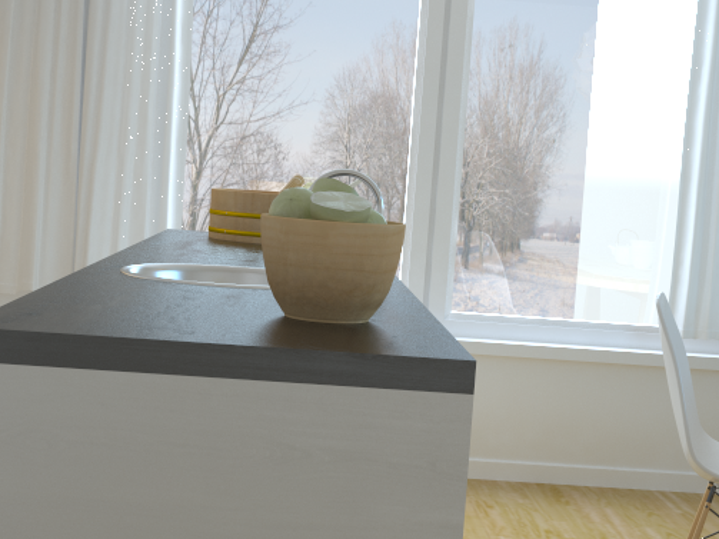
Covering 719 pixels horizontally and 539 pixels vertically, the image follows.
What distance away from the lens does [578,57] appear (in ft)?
16.3

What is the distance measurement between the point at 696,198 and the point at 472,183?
2.81ft

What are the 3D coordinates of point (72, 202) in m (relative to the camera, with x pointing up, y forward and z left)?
(0.25, 4.75, 1.08)

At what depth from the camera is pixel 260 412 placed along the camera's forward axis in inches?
57.9

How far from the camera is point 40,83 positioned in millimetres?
4699

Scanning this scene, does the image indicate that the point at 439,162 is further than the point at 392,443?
Yes

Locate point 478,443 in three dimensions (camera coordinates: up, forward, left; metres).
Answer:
(-0.68, 4.98, -0.46)

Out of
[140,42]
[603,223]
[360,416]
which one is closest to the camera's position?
[360,416]

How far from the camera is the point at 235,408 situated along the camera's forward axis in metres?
1.47

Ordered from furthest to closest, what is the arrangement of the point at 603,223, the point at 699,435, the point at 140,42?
the point at 603,223
the point at 140,42
the point at 699,435

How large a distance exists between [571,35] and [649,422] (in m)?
1.55

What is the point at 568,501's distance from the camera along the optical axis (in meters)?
4.75

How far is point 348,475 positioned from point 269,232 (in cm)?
40

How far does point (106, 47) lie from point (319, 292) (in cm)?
323

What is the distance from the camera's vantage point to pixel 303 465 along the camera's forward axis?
4.85 ft

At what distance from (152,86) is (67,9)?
1.42 ft

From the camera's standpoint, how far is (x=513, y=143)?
16.4 feet

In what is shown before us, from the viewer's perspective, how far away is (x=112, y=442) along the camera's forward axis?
1466 millimetres

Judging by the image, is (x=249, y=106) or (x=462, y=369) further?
(x=249, y=106)

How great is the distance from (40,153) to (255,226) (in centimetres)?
160

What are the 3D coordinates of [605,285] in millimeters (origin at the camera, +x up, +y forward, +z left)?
(-61, 5054, -976)

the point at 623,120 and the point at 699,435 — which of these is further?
the point at 623,120

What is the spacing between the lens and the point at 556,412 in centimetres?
499
